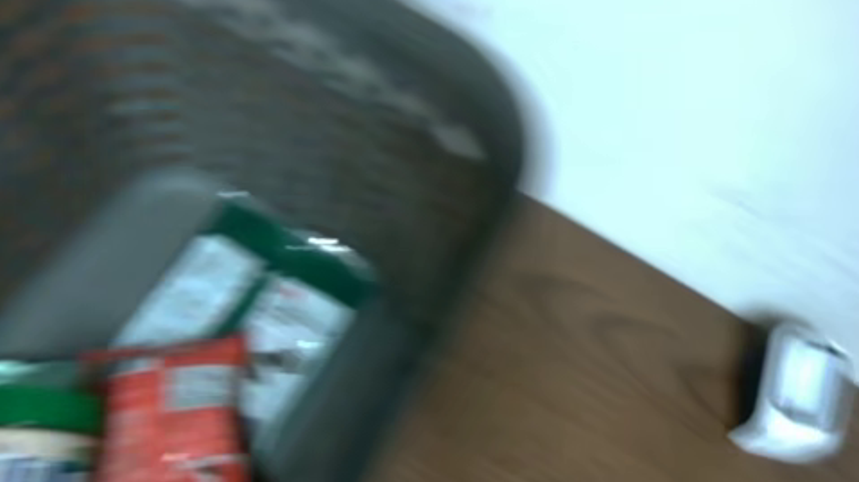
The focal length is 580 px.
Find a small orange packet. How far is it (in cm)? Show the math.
Pixel: (173, 472)
Edge pixels: (96, 470), (245, 464)
Size in pixels = √((245 - 96)² + (470 - 464)²) = 149 px
Physical size ≈ 9.6 cm
Depth = focal length · physical size / size in pixels = 580 · 9.6 / 149 = 37.4 cm
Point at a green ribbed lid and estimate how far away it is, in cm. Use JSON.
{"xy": [13, 405], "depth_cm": 37.4}
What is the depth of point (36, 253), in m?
0.409
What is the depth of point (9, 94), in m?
0.328
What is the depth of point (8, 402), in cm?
37.4
